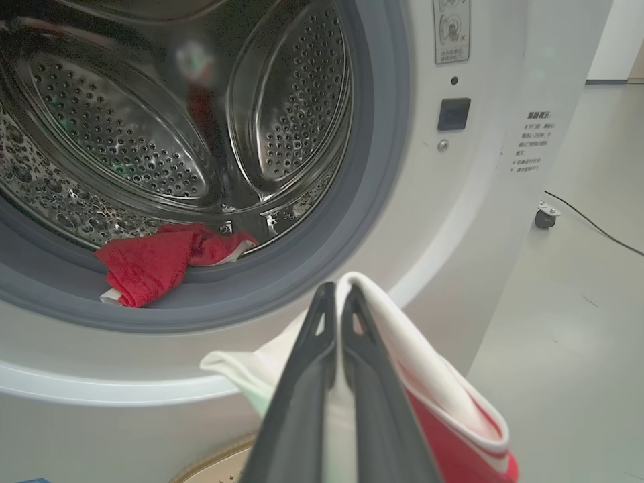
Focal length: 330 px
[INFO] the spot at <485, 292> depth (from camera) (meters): 0.334
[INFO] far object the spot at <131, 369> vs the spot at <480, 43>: spot at <131, 369>
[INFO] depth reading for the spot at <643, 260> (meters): 0.800
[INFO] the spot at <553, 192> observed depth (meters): 1.101
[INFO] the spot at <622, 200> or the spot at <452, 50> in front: spot at <452, 50>
